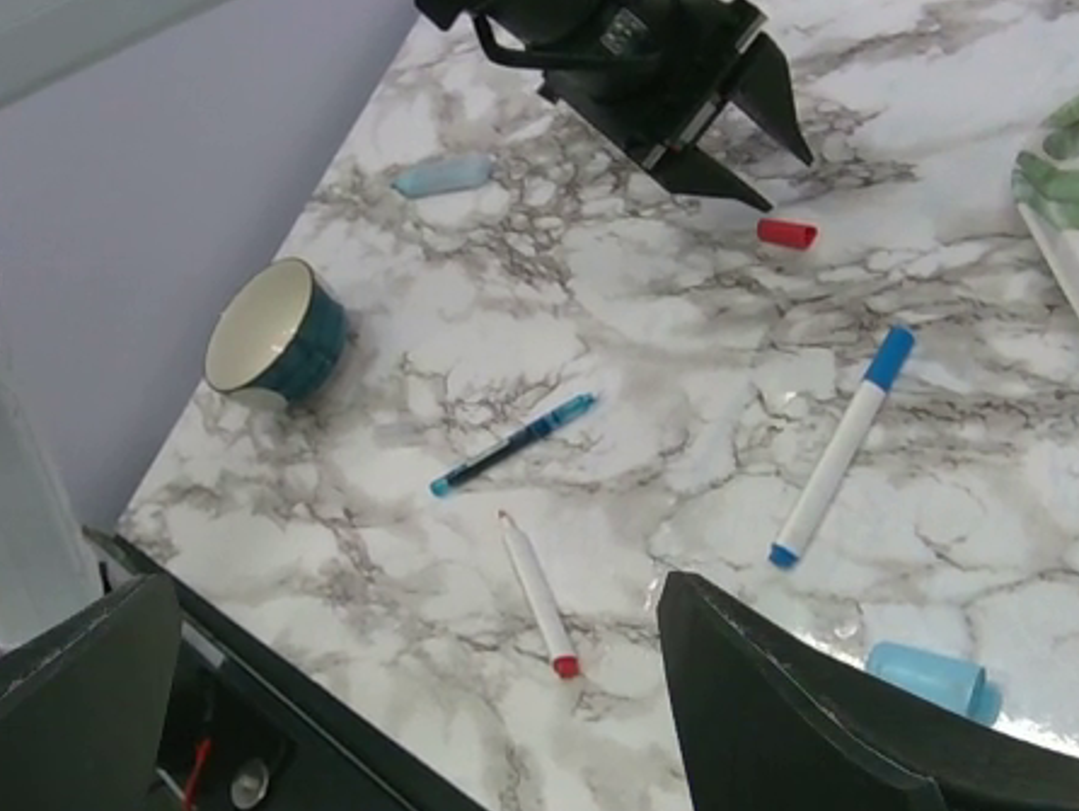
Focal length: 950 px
Input: Would the blue cup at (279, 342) get closer to the centre if the camera's view shifted right?
Output: No
Input: From the camera's view, to catch the red cap at (782, 233) before it topples sideways into the blue cup, put the support on its right or left side?
Output: Left
Input: Would taping a card over the right half of the image leave the red cap at (782, 233) mostly uncovered?
Output: No
